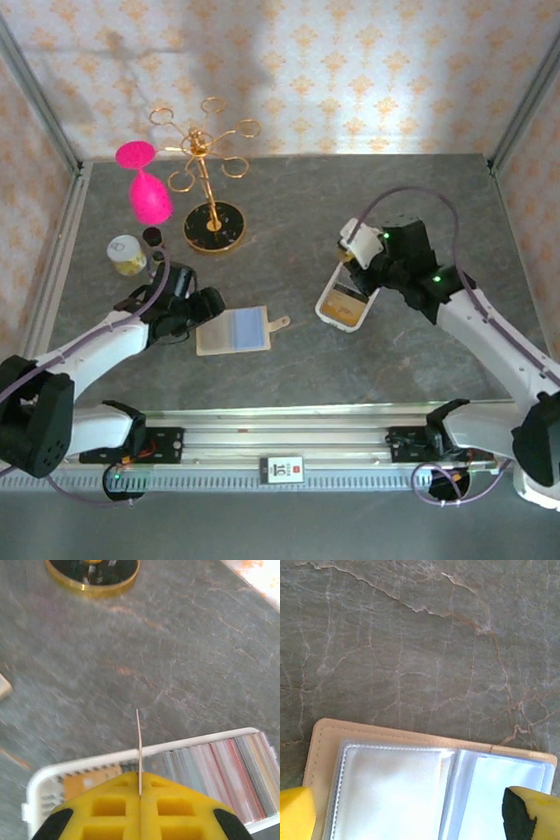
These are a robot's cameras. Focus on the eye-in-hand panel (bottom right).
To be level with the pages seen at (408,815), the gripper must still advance 2.7 centimetres.
